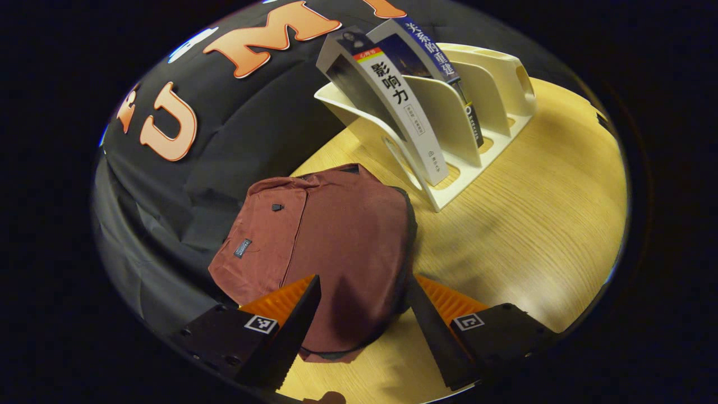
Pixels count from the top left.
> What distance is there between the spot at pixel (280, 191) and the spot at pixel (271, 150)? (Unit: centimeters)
28.4
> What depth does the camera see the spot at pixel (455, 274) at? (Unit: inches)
5.7
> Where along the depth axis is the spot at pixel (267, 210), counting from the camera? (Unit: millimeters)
324
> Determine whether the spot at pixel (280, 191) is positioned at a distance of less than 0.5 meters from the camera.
Yes.
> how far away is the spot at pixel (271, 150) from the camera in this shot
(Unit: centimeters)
51.3
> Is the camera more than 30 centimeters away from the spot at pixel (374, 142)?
No.
